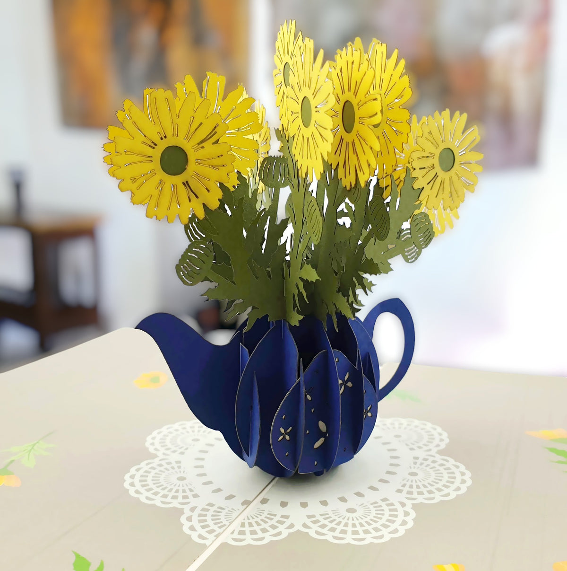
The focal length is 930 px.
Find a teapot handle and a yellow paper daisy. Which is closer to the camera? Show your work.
Teapot handle: at (408, 338), depth ≈ 34.8 cm
Yellow paper daisy: at (354, 117), depth ≈ 29.5 cm
Comparison: 29.5 < 34.8
Answer: yellow paper daisy
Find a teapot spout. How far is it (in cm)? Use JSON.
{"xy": [201, 371], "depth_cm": 30.7}
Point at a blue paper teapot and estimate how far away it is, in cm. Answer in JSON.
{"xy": [285, 385], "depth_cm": 29.9}
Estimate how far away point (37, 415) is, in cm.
38.2
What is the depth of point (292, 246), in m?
0.294
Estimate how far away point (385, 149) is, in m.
0.305
